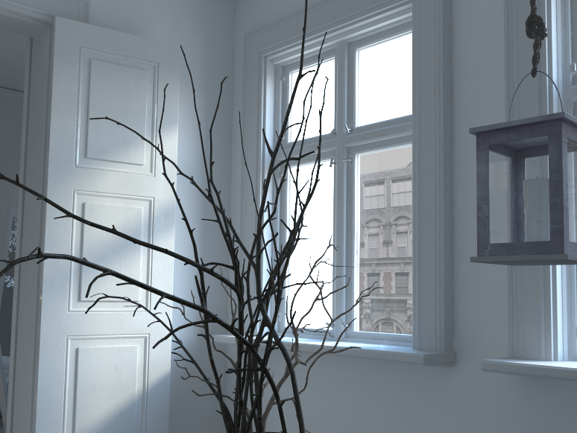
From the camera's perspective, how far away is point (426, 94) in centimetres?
295

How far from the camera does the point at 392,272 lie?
3.18 metres

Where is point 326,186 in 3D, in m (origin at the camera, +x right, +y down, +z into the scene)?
(0.21, -0.16, 3.57)

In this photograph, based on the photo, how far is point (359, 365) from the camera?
3175 millimetres

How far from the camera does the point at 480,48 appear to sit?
9.30 feet

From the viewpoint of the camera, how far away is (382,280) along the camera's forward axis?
10.6 feet

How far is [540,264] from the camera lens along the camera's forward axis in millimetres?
1572

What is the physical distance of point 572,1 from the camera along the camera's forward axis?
8.53 feet

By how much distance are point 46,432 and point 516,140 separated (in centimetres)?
264

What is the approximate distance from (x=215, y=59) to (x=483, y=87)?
6.06 feet

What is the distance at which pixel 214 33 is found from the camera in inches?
161

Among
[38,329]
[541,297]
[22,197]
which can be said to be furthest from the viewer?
[22,197]

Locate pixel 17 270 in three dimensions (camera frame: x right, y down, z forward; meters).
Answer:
(-1.40, 0.28, 3.46)

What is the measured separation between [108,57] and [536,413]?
8.73 feet

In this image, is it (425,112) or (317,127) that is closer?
(425,112)

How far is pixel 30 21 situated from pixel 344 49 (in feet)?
5.20

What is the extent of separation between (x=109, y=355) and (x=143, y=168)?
0.98 m

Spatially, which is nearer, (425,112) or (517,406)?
(517,406)

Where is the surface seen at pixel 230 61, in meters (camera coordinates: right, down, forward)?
(-0.36, -0.96, 4.16)

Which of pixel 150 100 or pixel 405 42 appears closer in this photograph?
pixel 405 42

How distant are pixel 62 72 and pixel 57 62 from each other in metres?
0.05

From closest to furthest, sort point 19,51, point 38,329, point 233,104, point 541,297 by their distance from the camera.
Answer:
point 541,297 → point 38,329 → point 233,104 → point 19,51

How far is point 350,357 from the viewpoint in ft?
9.61
